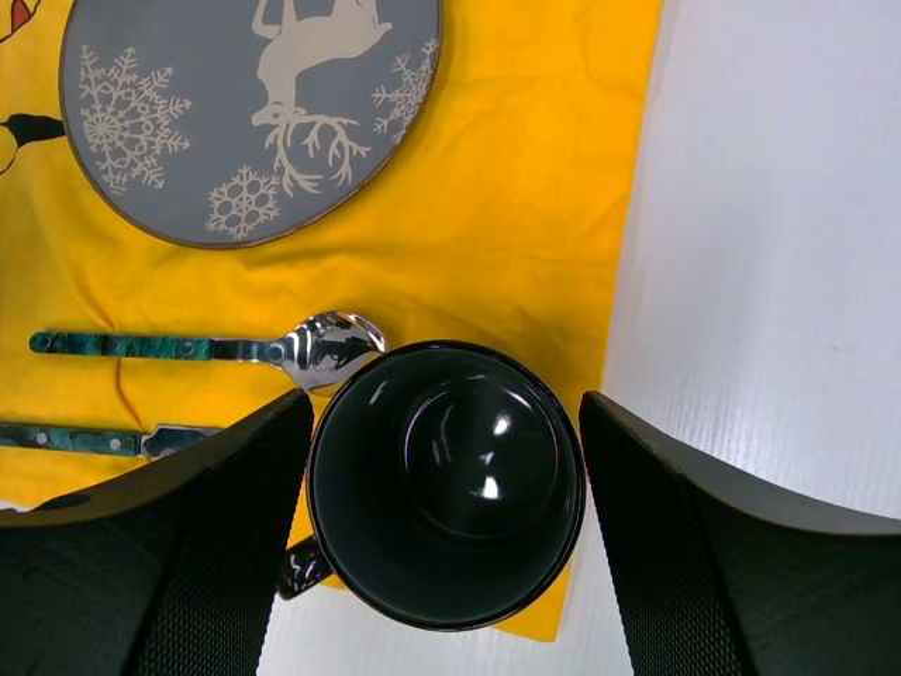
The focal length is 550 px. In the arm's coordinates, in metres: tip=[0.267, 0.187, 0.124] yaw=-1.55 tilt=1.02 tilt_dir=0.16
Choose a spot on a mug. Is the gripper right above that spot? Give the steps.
Mug: at (445, 475)
Going straight down, the gripper lands at: (494, 406)
Offset right in the image ≈ -0.023 m
Offset up in the image ≈ -0.032 m
Image right, in the arm's axes = (cos(yaw), sin(yaw)) = (cos(-1.55), sin(-1.55)) = (0.021, -1.000)
Image up, in the arm's axes = (-sin(yaw), cos(yaw)) = (1.000, 0.021)
Move = offset right * image right + offset up * image up = -0.023 * (0.021, -1.000) + (-0.032) * (1.000, 0.021) = (-0.032, 0.022) m
New position = tip + move = (0.267, 0.187) + (-0.032, 0.022) = (0.235, 0.209) m
Length of the move = sqrt((-0.032)^2 + 0.022^2) = 0.039 m
Lined up (within 0.02 m)? 0.039 >= 0.02, so no
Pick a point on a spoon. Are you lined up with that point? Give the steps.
Spoon: at (332, 344)
Going straight down, the gripper lands at: (494, 406)
Offset right in the image ≈ -0.075 m
Offset up in the image ≈ 0.028 m
Image right, in the arm's axes = (cos(yaw), sin(yaw)) = (cos(-1.55), sin(-1.55)) = (0.021, -1.000)
Image up, in the arm's axes = (-sin(yaw), cos(yaw)) = (1.000, 0.021)
Move = offset right * image right + offset up * image up = -0.075 * (0.021, -1.000) + 0.028 * (1.000, 0.021) = (0.026, 0.076) m
New position = tip + move = (0.267, 0.187) + (0.026, 0.076) = (0.293, 0.263) m
Length of the move = sqrt(0.026^2 + 0.076^2) = 0.080 m
Lined up (within 0.02 m)? 0.080 >= 0.02, so no
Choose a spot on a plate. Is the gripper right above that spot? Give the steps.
Plate: at (227, 123)
Going straight down, the gripper lands at: (494, 406)
Offset right in the image ≈ -0.141 m
Offset up in the image ≈ 0.147 m
Image right, in the arm's axes = (cos(yaw), sin(yaw)) = (cos(-1.55), sin(-1.55)) = (0.021, -1.000)
Image up, in the arm's axes = (-sin(yaw), cos(yaw)) = (1.000, 0.021)
Move = offset right * image right + offset up * image up = -0.141 * (0.021, -1.000) + 0.147 * (1.000, 0.021) = (0.144, 0.144) m
New position = tip + move = (0.267, 0.187) + (0.144, 0.144) = (0.411, 0.331) m
Length of the move = sqrt(0.144^2 + 0.144^2) = 0.204 m
Lined up (within 0.02 m)? 0.204 >= 0.02, so no
